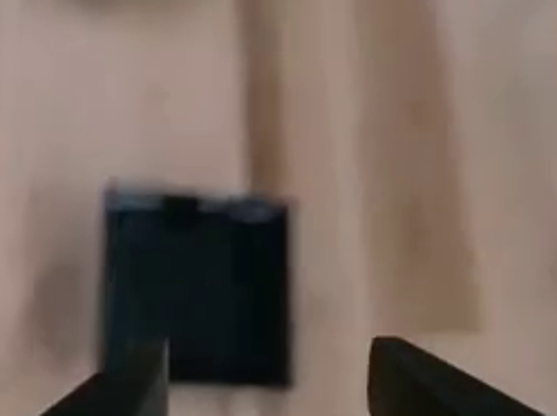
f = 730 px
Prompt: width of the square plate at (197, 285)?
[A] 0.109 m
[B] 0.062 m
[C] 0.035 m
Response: B

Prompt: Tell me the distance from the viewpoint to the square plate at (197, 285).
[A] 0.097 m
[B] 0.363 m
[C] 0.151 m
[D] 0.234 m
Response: D

